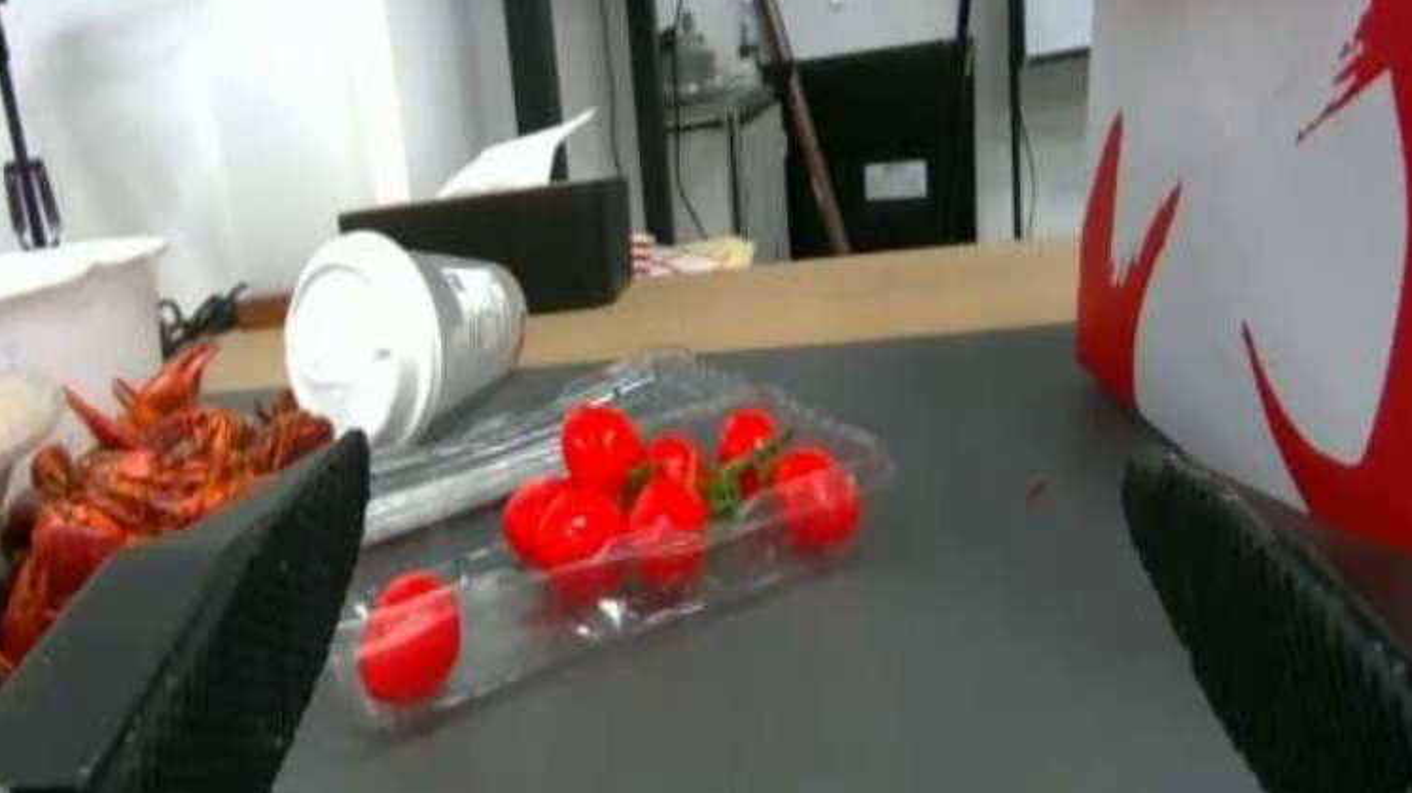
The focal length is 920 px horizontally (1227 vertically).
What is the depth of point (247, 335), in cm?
87.3
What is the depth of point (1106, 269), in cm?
40.8
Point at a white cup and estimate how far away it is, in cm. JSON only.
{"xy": [400, 335], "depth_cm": 45.9}
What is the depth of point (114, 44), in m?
0.924
